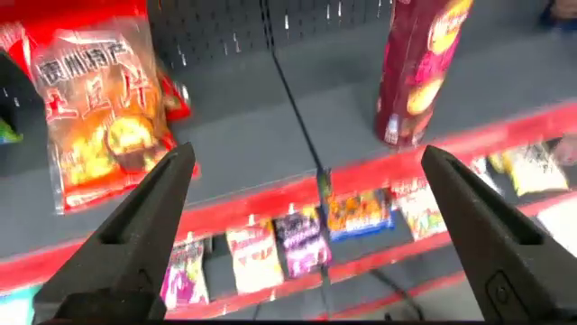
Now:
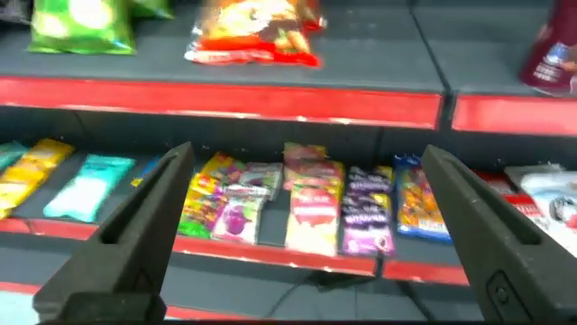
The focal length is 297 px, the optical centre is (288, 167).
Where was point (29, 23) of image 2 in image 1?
out of view
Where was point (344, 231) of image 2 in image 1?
[286, 257]
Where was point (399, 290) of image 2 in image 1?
hidden
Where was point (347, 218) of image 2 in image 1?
[285, 243]
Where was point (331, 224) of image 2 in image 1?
[272, 254]
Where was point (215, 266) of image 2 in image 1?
hidden
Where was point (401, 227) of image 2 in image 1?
[333, 234]
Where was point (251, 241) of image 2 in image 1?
[204, 301]
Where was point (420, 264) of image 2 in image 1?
[356, 260]
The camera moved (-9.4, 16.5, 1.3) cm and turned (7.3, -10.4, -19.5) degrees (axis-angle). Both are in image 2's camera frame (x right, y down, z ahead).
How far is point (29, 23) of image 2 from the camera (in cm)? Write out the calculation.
Match in image 1: out of view, so can't triangulate
Depth ≈ 53.1 cm
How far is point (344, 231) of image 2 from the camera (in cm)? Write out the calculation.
Match in image 1: (286, 257)
Lens distortion: small
With the camera's turn undone = (286, 257) rotated by (-7.3, 10.4, 19.5) degrees = (302, 303)
Disparity in y = 303 - 231 = 72 px
Pixels from centre = 303 - 167 = 136 px
Depth = (focal length × move down - pixels from centre × move ahead) / disparity = (297 × 16.5 - 136 × 1.3) / 72 = (4900.5 - 176.8) / 72 = 4723.7 / 72 = 65.6 cm
